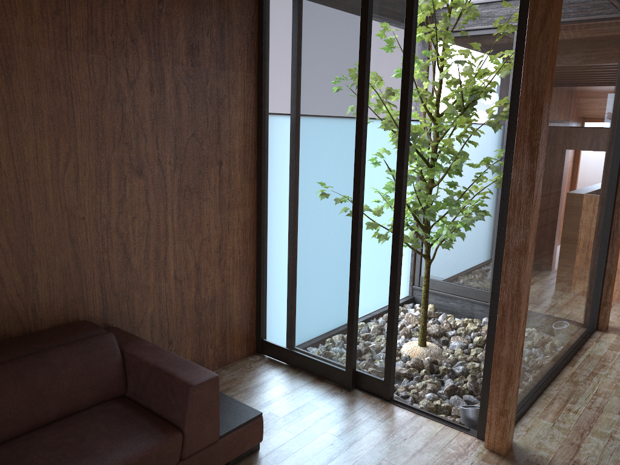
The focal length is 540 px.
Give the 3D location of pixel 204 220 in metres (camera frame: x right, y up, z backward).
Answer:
(-0.64, 0.09, -3.02)

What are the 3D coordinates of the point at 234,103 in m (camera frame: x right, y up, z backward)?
(-0.48, 0.75, -3.06)

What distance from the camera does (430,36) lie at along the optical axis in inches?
135

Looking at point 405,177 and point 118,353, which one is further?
point 405,177

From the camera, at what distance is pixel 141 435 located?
2.02m

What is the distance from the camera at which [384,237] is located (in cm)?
283

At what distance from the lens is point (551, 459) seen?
8.12 ft

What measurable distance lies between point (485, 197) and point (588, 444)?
71.0 inches

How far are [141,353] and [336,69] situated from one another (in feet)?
5.59

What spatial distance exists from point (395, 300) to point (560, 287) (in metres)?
1.08

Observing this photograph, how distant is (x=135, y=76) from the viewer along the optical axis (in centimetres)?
256

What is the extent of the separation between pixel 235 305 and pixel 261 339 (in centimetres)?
32

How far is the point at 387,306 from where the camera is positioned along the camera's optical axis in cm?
289

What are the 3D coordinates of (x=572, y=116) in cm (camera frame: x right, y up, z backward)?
(133, 62, -281)

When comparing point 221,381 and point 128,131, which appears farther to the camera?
point 221,381

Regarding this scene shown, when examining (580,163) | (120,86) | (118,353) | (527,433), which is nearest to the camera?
(118,353)

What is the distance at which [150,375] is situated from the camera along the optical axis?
2.25 metres

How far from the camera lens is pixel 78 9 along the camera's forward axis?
2.31m

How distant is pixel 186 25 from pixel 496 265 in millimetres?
1934

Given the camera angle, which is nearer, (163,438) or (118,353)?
(163,438)

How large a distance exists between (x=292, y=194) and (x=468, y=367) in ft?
5.67

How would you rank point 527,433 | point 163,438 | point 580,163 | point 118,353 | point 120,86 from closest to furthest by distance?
point 163,438, point 118,353, point 120,86, point 527,433, point 580,163

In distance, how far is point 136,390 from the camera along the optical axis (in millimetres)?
2300
